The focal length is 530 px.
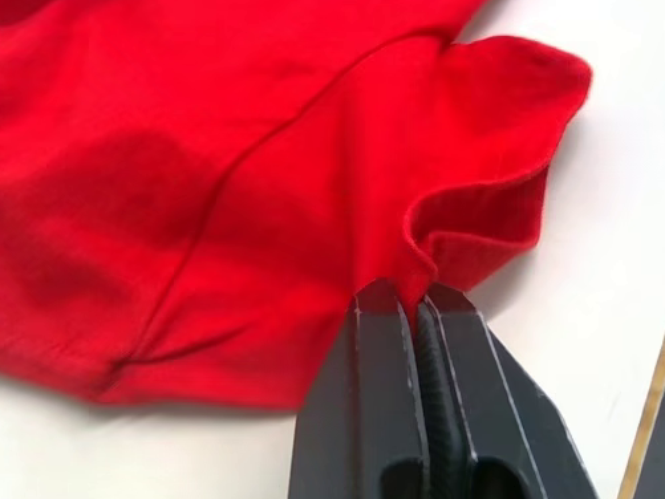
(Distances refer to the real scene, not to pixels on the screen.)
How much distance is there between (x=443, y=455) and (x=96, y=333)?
0.257ft

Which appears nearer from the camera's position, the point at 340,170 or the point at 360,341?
the point at 360,341

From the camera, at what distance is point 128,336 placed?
10.7 centimetres

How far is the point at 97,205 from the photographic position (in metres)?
0.12

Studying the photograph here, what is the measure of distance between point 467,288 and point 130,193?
79 mm

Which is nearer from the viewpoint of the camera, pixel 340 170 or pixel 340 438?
pixel 340 438

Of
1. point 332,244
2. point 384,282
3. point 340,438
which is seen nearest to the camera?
point 340,438

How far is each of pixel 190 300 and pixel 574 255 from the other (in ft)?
0.31

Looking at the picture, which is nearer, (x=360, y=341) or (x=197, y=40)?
(x=360, y=341)

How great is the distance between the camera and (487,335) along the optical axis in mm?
71

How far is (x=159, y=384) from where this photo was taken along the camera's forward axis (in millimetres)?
105

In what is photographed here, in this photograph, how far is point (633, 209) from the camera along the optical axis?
0.14m

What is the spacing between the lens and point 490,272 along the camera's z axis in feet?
0.38

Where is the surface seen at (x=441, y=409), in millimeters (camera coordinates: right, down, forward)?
(13, 20, 63)

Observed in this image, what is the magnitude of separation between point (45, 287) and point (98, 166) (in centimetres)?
2.9

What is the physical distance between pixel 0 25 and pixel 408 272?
0.472 feet

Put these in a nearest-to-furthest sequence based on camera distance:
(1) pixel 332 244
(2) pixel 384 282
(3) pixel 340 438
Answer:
(3) pixel 340 438 < (2) pixel 384 282 < (1) pixel 332 244

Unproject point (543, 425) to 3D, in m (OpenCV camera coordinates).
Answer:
(0.025, 0.021, 0.060)

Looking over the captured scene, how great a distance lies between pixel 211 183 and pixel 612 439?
0.11 m

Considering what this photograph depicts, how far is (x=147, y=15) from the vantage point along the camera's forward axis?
0.515 ft

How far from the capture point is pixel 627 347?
0.398ft

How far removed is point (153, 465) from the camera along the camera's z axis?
11.0 centimetres

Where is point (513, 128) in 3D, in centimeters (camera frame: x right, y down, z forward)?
(4.6, -3.1, 13.1)
